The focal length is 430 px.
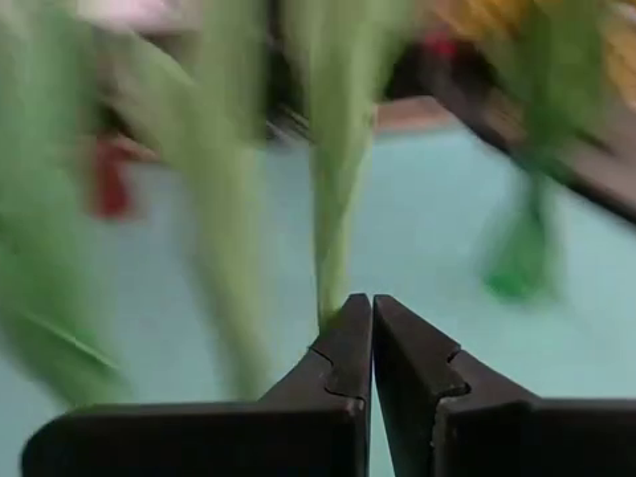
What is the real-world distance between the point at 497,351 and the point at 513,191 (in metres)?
0.271

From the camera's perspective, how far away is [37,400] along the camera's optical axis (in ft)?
1.041

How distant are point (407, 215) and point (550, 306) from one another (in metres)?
0.188

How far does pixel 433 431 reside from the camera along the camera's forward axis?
0.060 m

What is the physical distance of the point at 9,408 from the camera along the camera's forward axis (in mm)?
313

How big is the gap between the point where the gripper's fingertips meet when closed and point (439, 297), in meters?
0.285

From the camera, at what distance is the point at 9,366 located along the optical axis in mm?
346

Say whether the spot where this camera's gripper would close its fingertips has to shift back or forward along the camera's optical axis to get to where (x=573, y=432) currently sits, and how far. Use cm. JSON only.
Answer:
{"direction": "back", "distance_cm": 7.4}

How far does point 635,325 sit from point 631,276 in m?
0.069

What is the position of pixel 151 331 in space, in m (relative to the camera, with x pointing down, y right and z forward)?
(0.078, -0.139, 0.366)

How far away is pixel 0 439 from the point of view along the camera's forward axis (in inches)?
11.55

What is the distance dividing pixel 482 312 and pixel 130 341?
29.4cm

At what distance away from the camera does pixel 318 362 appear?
6.9 centimetres

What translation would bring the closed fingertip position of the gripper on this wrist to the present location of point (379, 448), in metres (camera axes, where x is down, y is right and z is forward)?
(0.113, 0.023, 0.158)

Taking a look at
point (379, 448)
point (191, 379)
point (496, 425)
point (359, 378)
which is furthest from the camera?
point (191, 379)

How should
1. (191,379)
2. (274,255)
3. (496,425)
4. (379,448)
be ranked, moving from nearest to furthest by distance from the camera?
(496,425)
(379,448)
(191,379)
(274,255)

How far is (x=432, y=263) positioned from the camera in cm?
41.8

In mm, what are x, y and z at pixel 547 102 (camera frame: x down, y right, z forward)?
(-85, 145, 263)

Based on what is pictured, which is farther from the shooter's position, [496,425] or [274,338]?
[274,338]

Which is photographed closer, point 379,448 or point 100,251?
point 379,448

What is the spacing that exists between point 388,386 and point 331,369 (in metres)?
0.024

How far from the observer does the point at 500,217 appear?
477 millimetres

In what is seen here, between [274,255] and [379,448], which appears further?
[274,255]

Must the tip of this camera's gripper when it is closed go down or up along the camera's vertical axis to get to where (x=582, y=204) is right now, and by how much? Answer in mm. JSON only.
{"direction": "up", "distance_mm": 58}

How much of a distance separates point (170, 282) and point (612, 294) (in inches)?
15.92

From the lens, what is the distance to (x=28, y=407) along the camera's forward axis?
1.026 ft

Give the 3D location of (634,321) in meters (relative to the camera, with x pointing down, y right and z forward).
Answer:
(0.067, 0.257, 0.336)
